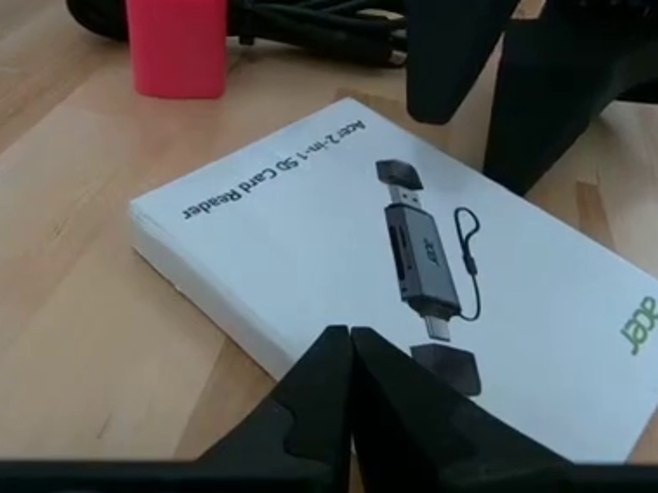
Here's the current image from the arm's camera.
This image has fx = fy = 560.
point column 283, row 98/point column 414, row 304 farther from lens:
Point column 283, row 98
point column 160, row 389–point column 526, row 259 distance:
99 mm
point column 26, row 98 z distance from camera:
193 mm
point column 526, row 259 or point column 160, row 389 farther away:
Point column 526, row 259
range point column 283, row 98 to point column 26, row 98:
92 mm
